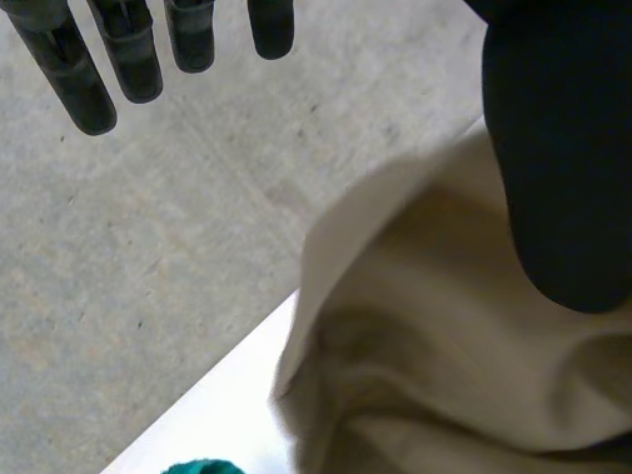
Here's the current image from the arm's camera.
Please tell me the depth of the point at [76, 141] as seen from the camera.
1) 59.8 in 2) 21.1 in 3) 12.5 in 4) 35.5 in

2

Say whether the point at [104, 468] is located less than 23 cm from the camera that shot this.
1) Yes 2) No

2

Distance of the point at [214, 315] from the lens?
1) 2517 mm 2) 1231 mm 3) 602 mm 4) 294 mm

3

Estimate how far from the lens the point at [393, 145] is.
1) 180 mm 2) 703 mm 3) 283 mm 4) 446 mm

2

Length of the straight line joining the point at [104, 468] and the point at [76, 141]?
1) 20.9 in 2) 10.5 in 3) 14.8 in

3

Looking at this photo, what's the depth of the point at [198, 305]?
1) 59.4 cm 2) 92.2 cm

1

